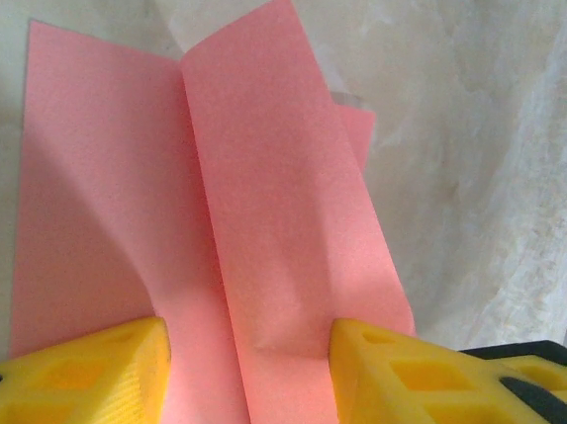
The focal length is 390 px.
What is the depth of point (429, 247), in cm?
18.0
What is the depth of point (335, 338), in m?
0.086
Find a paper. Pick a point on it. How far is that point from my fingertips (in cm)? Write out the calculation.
Where the fingertips would meet: at (247, 337), depth ≈ 9.4 cm
Paper: at (117, 243), depth ≈ 8.3 cm
Forward = object depth - fingertip depth = 8.3 - 9.4 = -1.1 cm
Right of the fingertips ≈ -2.8 cm
Down from the fingertips ≈ -2.4 cm
Distance = √(forward² + right² + down²) = √((-1.1)² + (-2.8)² + (-2.4)²) = 3.8 cm
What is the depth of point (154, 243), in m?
0.089
